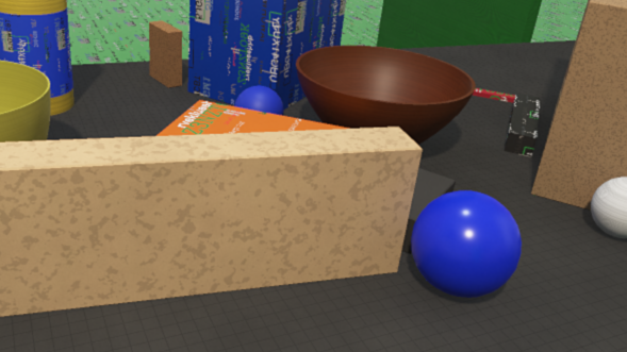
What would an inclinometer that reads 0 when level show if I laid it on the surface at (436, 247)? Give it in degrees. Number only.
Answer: 75
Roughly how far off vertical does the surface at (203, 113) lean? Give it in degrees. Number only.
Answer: 90
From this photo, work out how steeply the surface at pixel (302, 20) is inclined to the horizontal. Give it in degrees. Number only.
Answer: 90
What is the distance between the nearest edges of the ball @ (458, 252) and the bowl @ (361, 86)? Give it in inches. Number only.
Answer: 4
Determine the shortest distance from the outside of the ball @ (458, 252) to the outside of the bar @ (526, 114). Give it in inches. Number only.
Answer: 7
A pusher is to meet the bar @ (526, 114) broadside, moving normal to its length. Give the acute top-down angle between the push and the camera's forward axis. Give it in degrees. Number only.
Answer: 71
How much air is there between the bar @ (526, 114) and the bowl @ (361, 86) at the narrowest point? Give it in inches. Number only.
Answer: 2
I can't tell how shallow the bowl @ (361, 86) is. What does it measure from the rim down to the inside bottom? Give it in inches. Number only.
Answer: 2
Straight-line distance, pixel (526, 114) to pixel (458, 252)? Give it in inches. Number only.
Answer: 11
